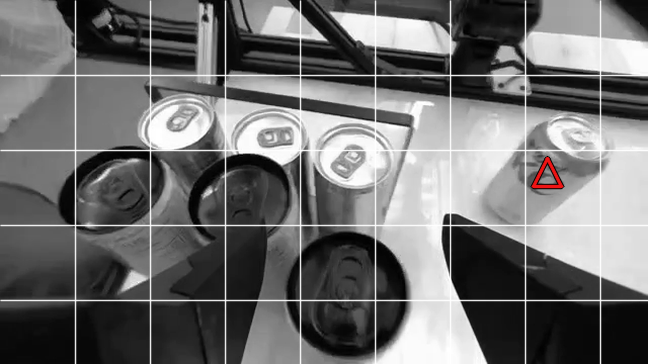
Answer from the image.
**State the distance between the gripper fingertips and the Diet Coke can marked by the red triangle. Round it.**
27 centimeters.

